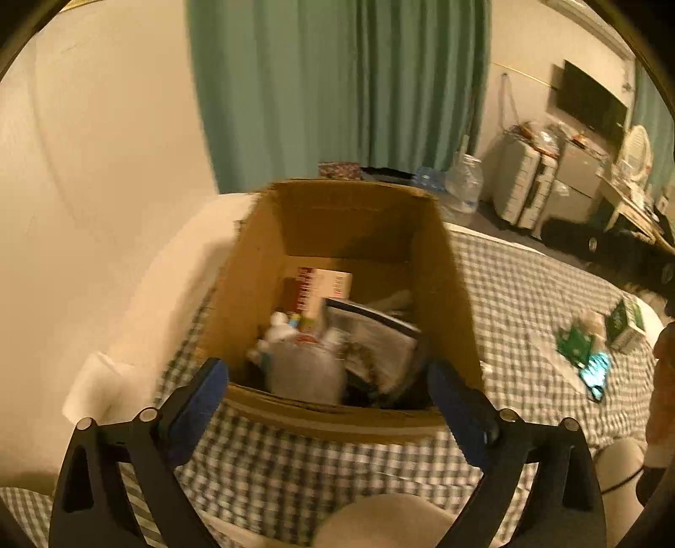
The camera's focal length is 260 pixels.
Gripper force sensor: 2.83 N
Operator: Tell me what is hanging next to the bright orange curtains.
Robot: The curtains are green, not orange.
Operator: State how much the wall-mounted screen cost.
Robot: I can't tell its price from a photo.
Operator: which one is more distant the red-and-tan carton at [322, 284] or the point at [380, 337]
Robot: red-and-tan carton
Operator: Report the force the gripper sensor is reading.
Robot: The gripper force sensor reads 2.83 N.
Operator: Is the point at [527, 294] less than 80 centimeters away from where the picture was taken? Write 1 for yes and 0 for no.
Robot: 1
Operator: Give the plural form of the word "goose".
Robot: Geese
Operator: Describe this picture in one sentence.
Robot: An open cardboard box holding assorted items sits on a checked cloth between two dark gripper fingers, with curtains and a room behind it.
